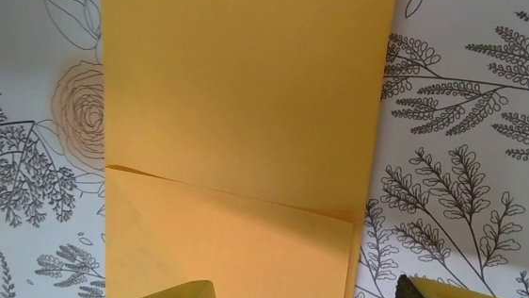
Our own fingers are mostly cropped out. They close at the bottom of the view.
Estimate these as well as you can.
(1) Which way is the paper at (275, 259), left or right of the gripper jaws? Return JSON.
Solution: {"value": "left"}
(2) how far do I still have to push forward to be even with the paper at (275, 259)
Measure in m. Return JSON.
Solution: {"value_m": 0.027}
